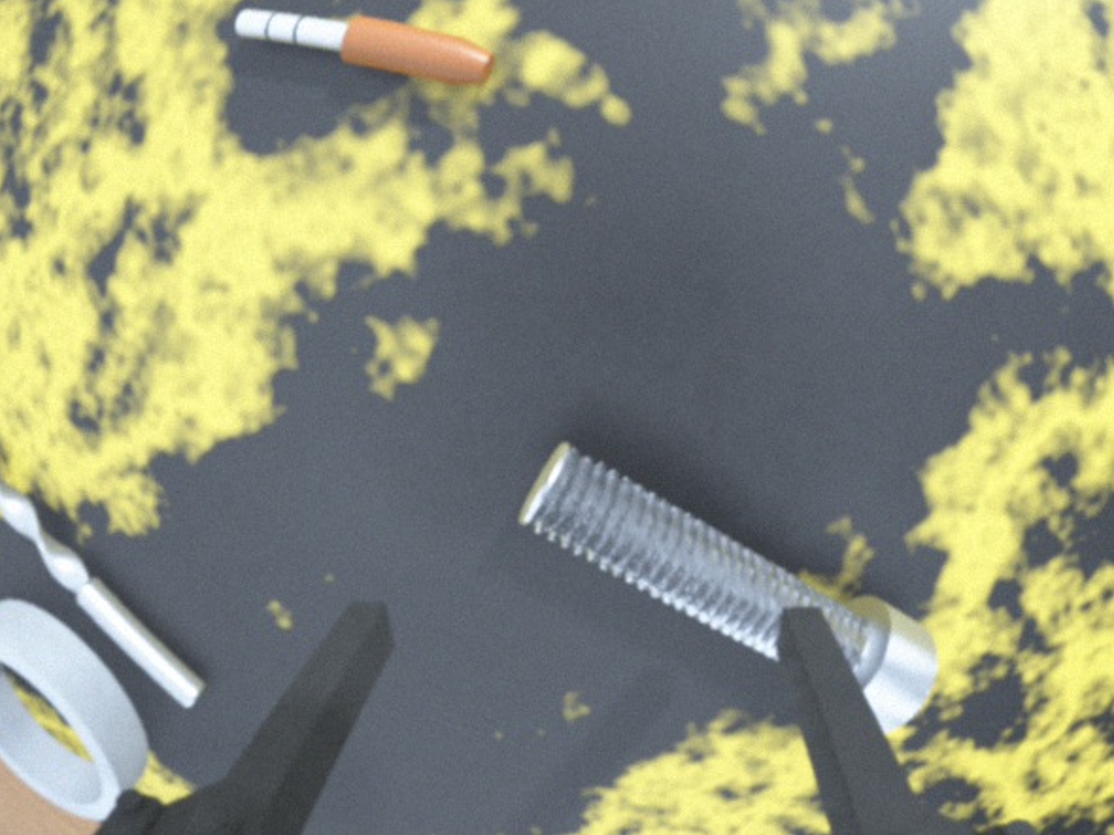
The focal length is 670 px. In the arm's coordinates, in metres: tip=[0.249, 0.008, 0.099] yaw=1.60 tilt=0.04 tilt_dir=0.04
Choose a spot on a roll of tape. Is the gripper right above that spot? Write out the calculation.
Roll of tape: pixel (68, 688)
Where the gripper would land: (590, 546)
Gap right in the picture ≈ -0.183 m
Gap up in the picture ≈ -0.052 m
Picture right, in the arm's axes = (cos(yaw), sin(yaw)) = (cos(1.60), sin(1.60)) = (-0.029, 1.000)
Picture up, in the arm's axes = (-sin(yaw), cos(yaw)) = (-1.000, -0.029)
Move = gap right × picture right + gap up × picture up = -0.183 × (-0.029, 1.000) + (-0.052) × (-1.000, -0.029) = (0.057, -0.181) m
Target = tip + move = (0.249, 0.008) + (0.057, -0.181) = (0.306, -0.173) m
Length of the move = √(0.057² + (-0.181)²) = 0.190 m
Lined up (within 0.02 m)? 0.190 ≥ 0.02, so no
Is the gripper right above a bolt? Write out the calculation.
Bolt: pixel (724, 579)
Where the gripper would land: (590, 546)
Gap right in the picture ≈ 0.029 m
Gap up in the picture ≈ 0.005 m, after correcting for the viewing angle (in raw pixels, the point is below the landing spot)
Picture right, in the arm's axes = (cos(yaw), sin(yaw)) = (cos(1.60), sin(1.60)) = (-0.029, 1.000)
Picture up, in the arm's axes = (-sin(yaw), cos(yaw)) = (-1.000, -0.029)
Move = gap right × picture right + gap up × picture up = 0.029 × (-0.029, 1.000) + 0.005 × (-1.000, -0.029) = (-0.006, 0.029) m
Target = tip + move = (0.249, 0.008) + (-0.006, 0.029) = (0.243, 0.037) m
Length of the move = √((-0.006)² + 0.029²) = 0.030 m
Lined up (within 0.02 m)? 0.030 ≥ 0.02, so no
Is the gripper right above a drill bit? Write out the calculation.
Drill bit: pixel (87, 586)
Where the gripper would land: (590, 546)
Gap right in the picture ≈ -0.162 m
Gap up in the picture ≈ -0.015 m
Picture right, in the arm's axes = (cos(yaw), sin(yaw)) = (cos(1.60), sin(1.60)) = (-0.029, 1.000)
Picture up, in the arm's axes = (-sin(yaw), cos(yaw)) = (-1.000, -0.029)
Move = gap right × picture right + gap up × picture up = -0.162 × (-0.029, 1.000) + (-0.015) × (-1.000, -0.029) = (0.020, -0.162) m
Target = tip + move = (0.249, 0.008) + (0.020, -0.162) = (0.269, -0.154) m
Length of the move = √(0.020² + (-0.162)²) = 0.163 m
Lined up (within 0.02 m)? 0.163 ≥ 0.02, so no
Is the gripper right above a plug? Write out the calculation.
Plug: pixel (378, 44)
Where the gripper would land: (590, 546)
Gap right in the picture ≈ -0.041 m
Gap up in the picture ≈ 0.116 m
Picture right, in the arm's axes = (cos(yaw), sin(yaw)) = (cos(1.60), sin(1.60)) = (-0.029, 1.000)
Picture up, in the arm's axes = (-sin(yaw), cos(yaw)) = (-1.000, -0.029)
Move = gap right × picture right + gap up × picture up = -0.041 × (-0.029, 1.000) + 0.116 × (-1.000, -0.029) = (-0.115, -0.044) m
Target = tip + move = (0.249, 0.008) + (-0.115, -0.044) = (0.134, -0.036) m
Length of the move = √((-0.115)² + (-0.044)²) = 0.123 m
Lined up (within 0.02 m)? 0.123 ≥ 0.02, so no
